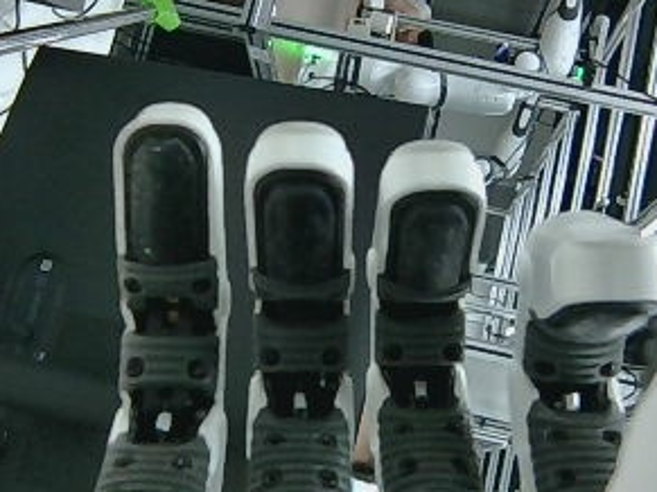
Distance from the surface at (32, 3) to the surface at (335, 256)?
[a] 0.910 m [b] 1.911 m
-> a
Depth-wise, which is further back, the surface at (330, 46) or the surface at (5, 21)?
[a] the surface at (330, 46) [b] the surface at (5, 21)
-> a
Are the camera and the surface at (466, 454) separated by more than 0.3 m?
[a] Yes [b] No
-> b
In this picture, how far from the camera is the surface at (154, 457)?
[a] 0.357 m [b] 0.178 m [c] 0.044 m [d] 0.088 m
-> b
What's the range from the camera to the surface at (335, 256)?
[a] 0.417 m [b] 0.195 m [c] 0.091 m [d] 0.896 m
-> b
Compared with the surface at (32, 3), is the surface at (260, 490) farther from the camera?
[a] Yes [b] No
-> b
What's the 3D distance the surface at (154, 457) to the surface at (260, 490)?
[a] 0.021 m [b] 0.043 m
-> a
